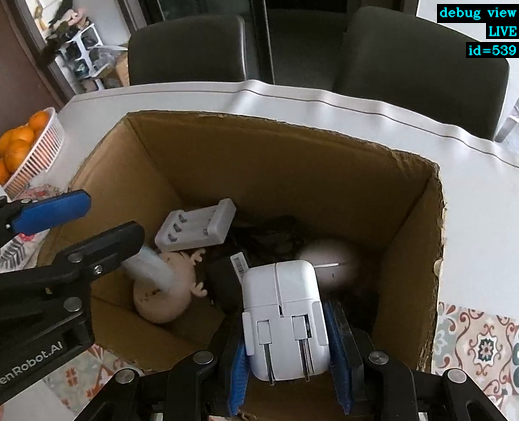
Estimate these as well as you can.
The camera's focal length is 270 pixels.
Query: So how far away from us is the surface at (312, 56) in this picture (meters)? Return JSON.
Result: {"value_m": 1.820}
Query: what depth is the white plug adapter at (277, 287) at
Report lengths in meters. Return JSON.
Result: {"value_m": 0.091}
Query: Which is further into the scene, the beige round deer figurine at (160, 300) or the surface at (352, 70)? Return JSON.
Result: {"value": "surface at (352, 70)"}
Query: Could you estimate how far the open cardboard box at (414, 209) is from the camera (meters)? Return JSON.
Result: {"value_m": 0.150}
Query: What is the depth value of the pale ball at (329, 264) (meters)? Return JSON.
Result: {"value_m": 0.218}
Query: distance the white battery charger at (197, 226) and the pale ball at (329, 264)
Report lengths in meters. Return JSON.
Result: {"value_m": 0.124}
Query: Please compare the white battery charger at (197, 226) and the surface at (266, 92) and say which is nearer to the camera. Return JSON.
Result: {"value": "white battery charger at (197, 226)"}
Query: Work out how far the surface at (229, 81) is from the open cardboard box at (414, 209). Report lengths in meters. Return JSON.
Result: {"value_m": 0.432}
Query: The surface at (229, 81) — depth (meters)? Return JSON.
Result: {"value_m": 0.467}
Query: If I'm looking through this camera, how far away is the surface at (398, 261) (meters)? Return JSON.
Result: {"value_m": 0.159}
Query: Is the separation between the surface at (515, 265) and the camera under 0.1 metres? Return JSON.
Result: {"value": false}
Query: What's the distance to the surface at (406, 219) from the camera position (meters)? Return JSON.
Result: {"value_m": 0.165}
